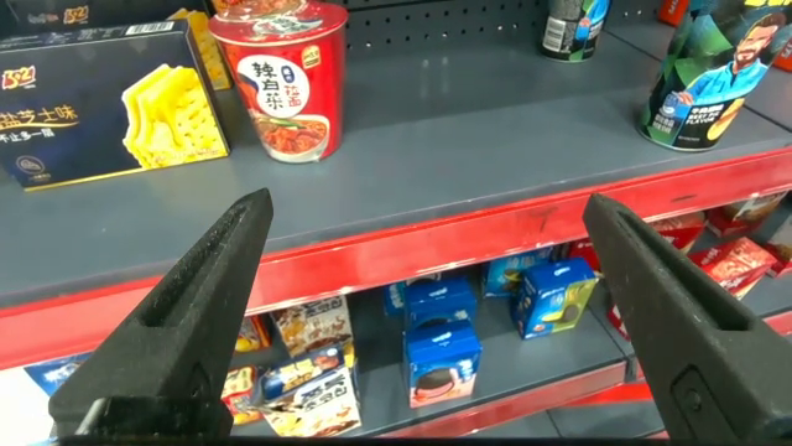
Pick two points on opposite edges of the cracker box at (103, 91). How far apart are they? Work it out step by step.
Physical span ~ 11.0 cm
Edge pixels: (92, 29), (118, 175)
Apparent span = sqrt((118 - 92)**2 + (175 - 29)**2) = 148 px
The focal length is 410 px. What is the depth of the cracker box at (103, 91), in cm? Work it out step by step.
Depth = focal length * physical span / apparent span = 410 * 11.0 / 148 = 30.5 cm
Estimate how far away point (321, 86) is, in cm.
29.7
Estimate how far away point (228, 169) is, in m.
0.337
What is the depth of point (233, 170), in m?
0.335
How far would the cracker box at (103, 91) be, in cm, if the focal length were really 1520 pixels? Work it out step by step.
Depth = focal length * physical span / apparent span = 1520 * 11.0 / 148 = 113.0 cm
